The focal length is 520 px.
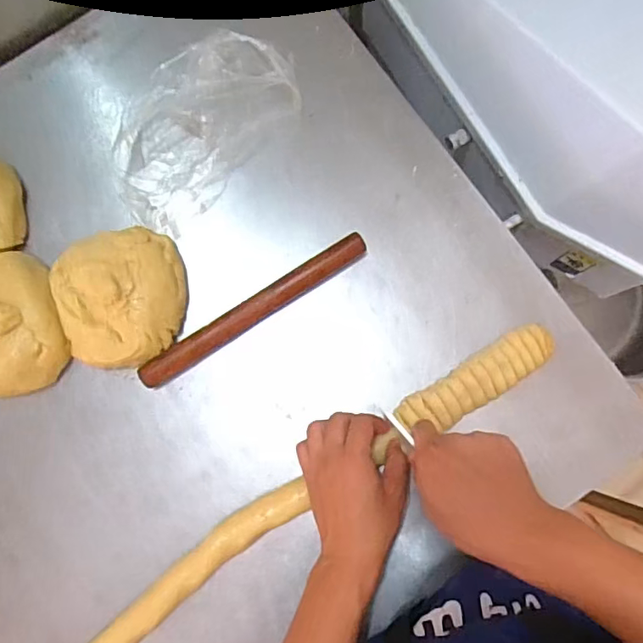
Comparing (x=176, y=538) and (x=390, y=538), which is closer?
(x=390, y=538)

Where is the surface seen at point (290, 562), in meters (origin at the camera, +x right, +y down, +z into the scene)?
(-0.032, 0.251, 0.544)

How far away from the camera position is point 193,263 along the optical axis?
0.599 m

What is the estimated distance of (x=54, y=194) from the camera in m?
0.611

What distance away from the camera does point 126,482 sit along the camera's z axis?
0.565 m

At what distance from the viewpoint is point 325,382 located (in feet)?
1.865

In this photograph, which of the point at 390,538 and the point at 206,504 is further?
the point at 206,504

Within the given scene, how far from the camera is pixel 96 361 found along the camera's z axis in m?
0.544

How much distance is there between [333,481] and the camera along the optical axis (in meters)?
0.477

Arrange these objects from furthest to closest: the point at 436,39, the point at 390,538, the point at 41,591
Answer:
the point at 436,39 → the point at 41,591 → the point at 390,538

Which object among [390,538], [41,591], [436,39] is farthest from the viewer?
[436,39]

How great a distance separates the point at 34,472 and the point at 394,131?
54.8 cm

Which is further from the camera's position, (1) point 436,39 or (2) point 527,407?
(1) point 436,39

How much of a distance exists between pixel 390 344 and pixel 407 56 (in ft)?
1.507

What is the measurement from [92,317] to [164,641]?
0.335 metres

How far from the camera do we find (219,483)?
558 mm

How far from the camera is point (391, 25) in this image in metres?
0.766

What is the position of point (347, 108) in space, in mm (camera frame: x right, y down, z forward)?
(30, -246, 605)

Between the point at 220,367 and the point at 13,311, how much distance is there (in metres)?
0.214

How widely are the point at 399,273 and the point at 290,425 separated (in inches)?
8.10

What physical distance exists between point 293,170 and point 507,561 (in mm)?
447

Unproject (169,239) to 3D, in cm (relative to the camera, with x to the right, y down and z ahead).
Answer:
(-16.8, -9.0, 57.7)

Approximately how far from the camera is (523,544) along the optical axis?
1.215 feet
